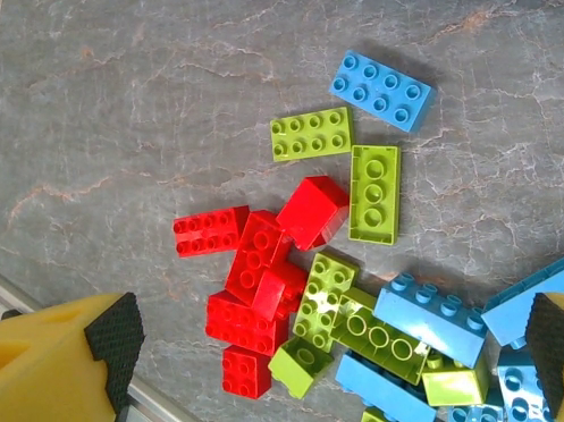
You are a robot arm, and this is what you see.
[request] For a person standing opposite the camera and facing it, which side of the green brick at pixel column 376, row 163 is the red lego brick at pixel column 204, row 234 on from their point of view, right or left?
[reply] Right.
[request] Putting the green brick at pixel column 376, row 163 and the red lego brick at pixel column 204, row 234 in a lunchbox without changing their sideways order in the image, on which side does the green brick at pixel column 376, row 163 end up: right or left?
[reply] Right.
